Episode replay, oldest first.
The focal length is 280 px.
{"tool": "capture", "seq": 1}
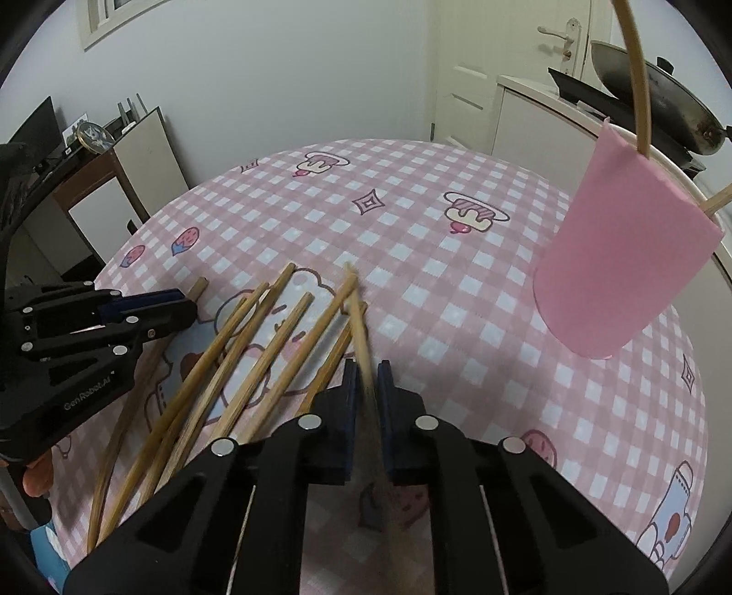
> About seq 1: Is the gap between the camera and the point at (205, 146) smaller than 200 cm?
Yes.
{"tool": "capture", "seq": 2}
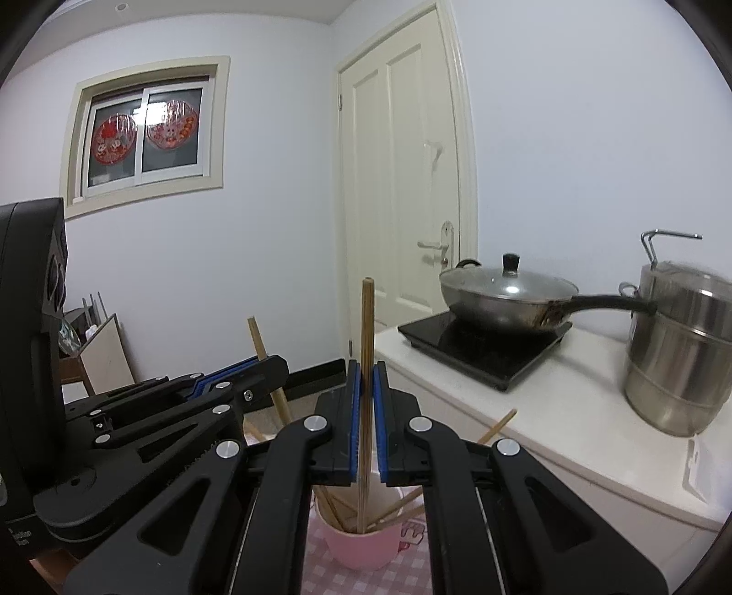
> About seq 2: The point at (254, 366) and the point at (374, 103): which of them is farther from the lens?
The point at (374, 103) is more distant.
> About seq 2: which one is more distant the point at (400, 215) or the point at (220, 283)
I'd go with the point at (220, 283).
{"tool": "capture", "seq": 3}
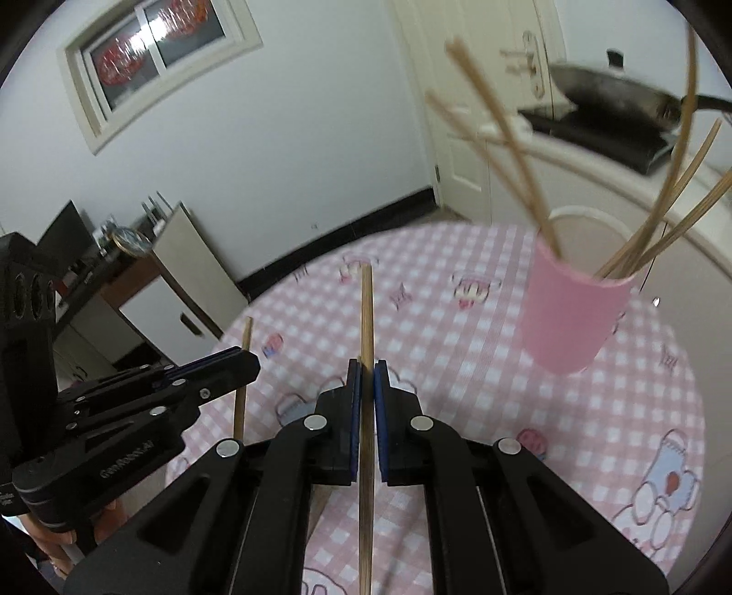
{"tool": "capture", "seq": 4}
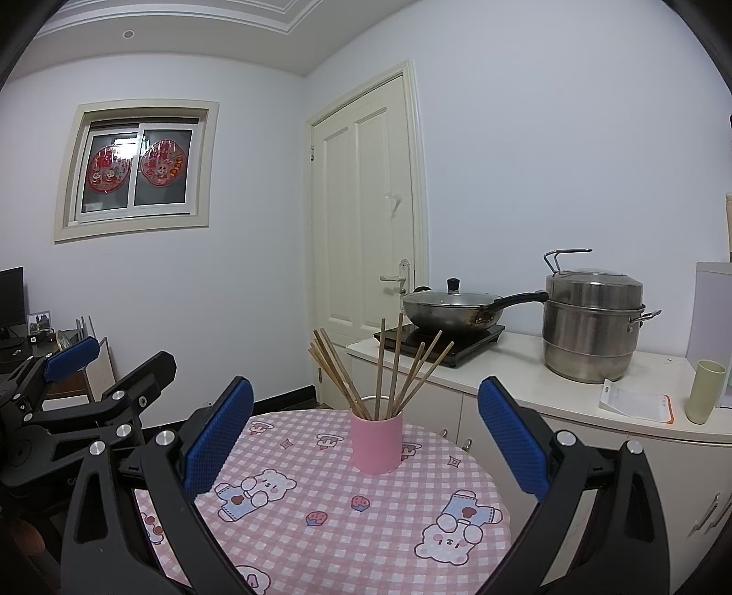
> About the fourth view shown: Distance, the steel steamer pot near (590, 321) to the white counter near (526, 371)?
Just about 19.8 cm.
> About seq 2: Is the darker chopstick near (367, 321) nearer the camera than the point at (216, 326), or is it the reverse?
The darker chopstick near (367, 321), it seems.
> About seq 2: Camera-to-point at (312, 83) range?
The camera is 133.6 cm from the point at (312, 83).
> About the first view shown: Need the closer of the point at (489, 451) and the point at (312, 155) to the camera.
The point at (489, 451) is the nearer one.
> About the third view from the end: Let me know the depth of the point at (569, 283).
Estimated at 51.3 cm.
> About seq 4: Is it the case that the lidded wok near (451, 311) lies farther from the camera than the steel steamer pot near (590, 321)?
Yes.
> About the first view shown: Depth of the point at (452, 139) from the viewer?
Roughly 123.5 cm.
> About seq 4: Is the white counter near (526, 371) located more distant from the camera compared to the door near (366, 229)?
No.
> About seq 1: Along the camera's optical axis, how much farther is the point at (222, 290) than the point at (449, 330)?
About 2.2 cm.
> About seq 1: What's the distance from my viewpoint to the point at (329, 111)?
I'd estimate 119.6 cm.
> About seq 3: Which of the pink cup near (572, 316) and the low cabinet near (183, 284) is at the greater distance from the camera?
The low cabinet is further.
